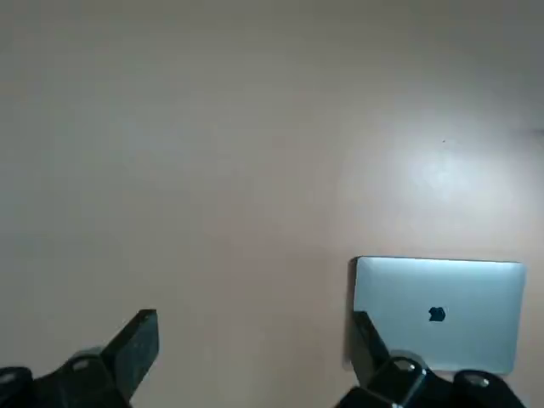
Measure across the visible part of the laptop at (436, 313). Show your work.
Physical size ≈ 29.8 cm
Opposite edges: (354, 309), (518, 318)
Size in pixels = √((518 − 354)² + (318 − 309)²) = 164 px
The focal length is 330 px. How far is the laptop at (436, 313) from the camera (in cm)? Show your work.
Depth = focal length × physical size / size in pixels = 330 × 29.8 / 164 = 60.0 cm
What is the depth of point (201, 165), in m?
0.580
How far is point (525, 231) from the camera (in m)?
0.582
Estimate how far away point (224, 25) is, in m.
0.555
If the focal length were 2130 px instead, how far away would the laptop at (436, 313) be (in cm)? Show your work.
Depth = focal length × physical size / size in pixels = 2130 × 29.8 / 164 = 387.0 cm
